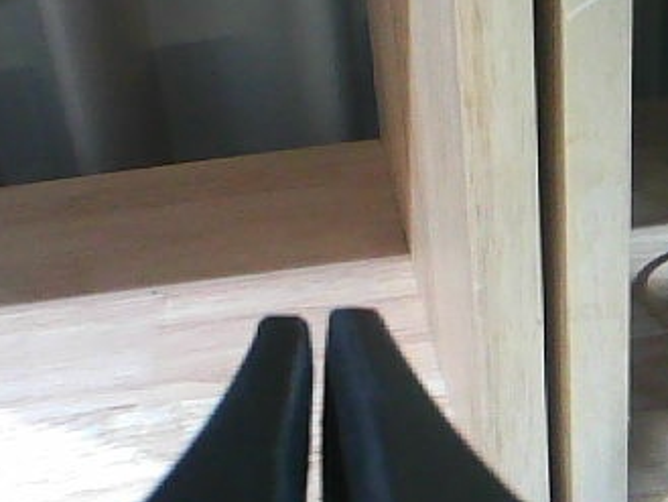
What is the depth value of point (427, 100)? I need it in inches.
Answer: Approx. 11.8 in
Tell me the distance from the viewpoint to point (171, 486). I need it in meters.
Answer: Approx. 0.084 m
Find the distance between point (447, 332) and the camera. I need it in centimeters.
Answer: Approx. 32.4 cm
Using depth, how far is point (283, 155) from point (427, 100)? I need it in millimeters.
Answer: Approx. 261 mm
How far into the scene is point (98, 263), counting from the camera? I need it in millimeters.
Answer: Approx. 468 mm
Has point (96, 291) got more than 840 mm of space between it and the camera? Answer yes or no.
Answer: No
